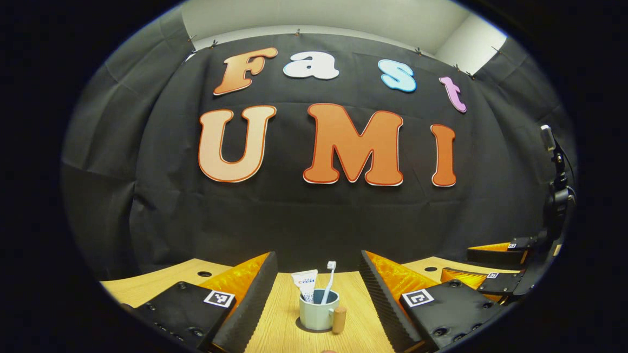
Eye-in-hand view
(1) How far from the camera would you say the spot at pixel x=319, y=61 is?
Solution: The spot at pixel x=319, y=61 lies at roughly 61.7 centimeters from the camera.
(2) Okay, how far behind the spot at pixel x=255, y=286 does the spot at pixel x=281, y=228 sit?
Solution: The spot at pixel x=281, y=228 is farther from the camera than the spot at pixel x=255, y=286 by 47.3 centimeters.
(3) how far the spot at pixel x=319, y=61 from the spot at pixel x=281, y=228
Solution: The spot at pixel x=319, y=61 and the spot at pixel x=281, y=228 are 79.2 centimeters apart.
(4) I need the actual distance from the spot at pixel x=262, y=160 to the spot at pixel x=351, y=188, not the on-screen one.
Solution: distance from the spot at pixel x=262, y=160 to the spot at pixel x=351, y=188 is roughly 31.4 centimeters
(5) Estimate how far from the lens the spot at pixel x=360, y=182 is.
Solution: The spot at pixel x=360, y=182 lies at roughly 57.6 centimeters from the camera.
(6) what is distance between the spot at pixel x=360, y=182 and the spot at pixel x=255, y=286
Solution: The estimated distance from the spot at pixel x=255, y=286 to the spot at pixel x=360, y=182 is 53.7 centimeters.
